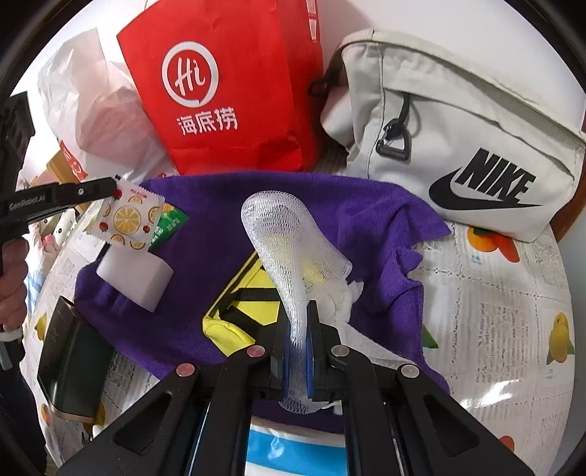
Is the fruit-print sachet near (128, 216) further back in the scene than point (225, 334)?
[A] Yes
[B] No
[A] Yes
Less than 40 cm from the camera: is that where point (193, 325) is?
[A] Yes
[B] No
[A] Yes
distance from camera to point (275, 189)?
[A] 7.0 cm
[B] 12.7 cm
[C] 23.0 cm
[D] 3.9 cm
[C] 23.0 cm
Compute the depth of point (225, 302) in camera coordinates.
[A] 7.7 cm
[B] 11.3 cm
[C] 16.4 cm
[C] 16.4 cm
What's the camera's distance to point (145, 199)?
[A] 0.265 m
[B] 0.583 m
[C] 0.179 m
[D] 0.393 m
[C] 0.179 m
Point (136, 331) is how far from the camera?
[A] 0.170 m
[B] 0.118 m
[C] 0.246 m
[A] 0.170 m
